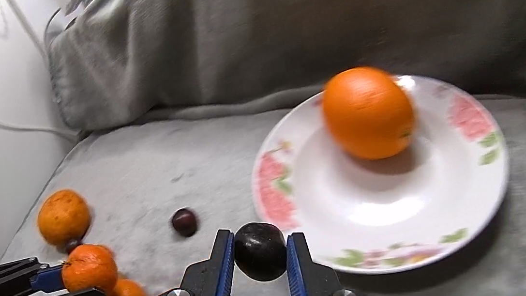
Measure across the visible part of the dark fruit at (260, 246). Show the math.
Physical size ~ 2.6 cm
Endpoints: (260, 222), (260, 281)
Size in the image = 281 - 222 = 59 px
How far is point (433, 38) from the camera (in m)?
0.20
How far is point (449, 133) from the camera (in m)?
0.18
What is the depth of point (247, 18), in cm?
24.6
